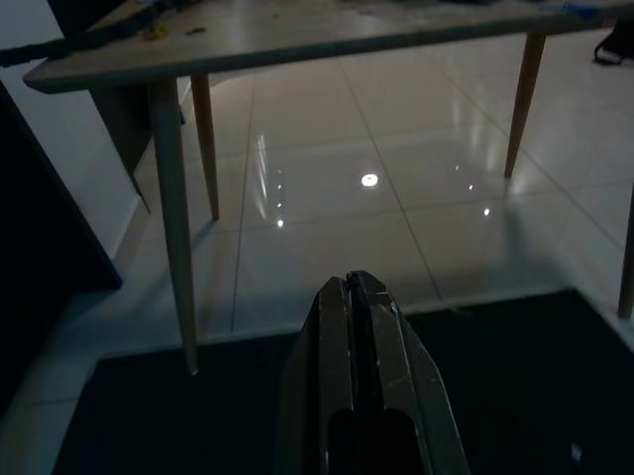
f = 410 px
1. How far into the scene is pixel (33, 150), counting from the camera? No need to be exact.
89 cm.
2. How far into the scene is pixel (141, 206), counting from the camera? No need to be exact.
140 cm.
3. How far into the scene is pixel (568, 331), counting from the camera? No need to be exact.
95 cm.
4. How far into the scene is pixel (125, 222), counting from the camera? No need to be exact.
127 cm.
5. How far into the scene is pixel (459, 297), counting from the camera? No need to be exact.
107 cm.
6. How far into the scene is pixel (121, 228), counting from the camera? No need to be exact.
125 cm.
